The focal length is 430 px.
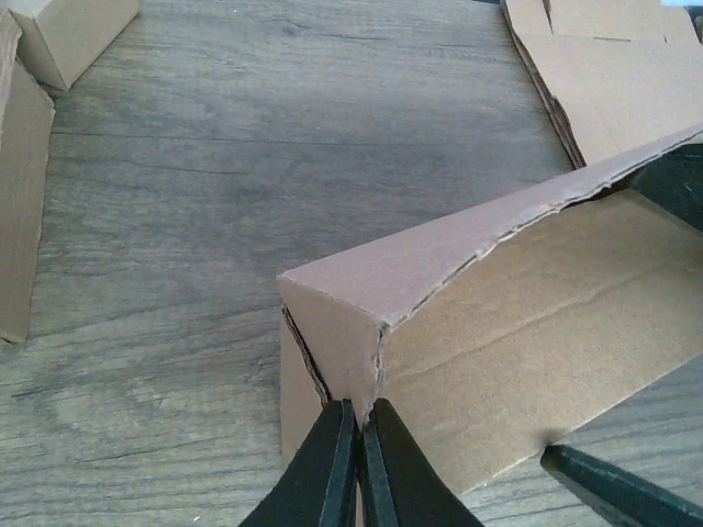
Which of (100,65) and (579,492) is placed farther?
(100,65)

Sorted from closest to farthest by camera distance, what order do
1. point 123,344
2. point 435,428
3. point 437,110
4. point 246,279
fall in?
point 435,428
point 123,344
point 246,279
point 437,110

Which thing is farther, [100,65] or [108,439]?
[100,65]

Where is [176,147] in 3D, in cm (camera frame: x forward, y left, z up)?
(33.2, 14.0, 9.3)

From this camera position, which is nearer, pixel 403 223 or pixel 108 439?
pixel 108 439

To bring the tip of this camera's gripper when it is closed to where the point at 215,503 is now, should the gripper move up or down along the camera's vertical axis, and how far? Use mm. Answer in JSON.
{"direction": "down", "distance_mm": 99}

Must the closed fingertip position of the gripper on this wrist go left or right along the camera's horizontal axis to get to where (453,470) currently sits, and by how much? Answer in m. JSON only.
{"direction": "right", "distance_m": 0.022}

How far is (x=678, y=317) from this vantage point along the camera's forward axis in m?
0.13

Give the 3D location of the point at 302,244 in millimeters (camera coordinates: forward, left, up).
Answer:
(322, 40, 17)

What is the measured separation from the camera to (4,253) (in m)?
0.24

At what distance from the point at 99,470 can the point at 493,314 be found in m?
0.24

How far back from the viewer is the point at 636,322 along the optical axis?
0.12m

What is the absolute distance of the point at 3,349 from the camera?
249mm

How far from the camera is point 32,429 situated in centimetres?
23.7

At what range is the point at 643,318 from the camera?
0.407 feet

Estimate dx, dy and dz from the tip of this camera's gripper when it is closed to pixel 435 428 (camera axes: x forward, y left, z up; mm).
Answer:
(6, -18, -4)

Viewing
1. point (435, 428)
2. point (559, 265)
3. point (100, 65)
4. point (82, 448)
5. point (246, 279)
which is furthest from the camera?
point (100, 65)

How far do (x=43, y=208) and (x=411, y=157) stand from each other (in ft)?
0.93

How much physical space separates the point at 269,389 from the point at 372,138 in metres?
0.23

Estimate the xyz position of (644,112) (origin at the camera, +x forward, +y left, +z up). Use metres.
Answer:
(0.480, -0.326, 0.175)

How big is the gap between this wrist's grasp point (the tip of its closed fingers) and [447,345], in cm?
3.2

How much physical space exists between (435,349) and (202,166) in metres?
0.28

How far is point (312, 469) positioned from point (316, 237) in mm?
272

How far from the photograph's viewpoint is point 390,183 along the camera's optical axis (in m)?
0.36

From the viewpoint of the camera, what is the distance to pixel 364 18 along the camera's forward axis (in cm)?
45.0

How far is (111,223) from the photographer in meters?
0.30

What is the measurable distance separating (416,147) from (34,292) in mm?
310
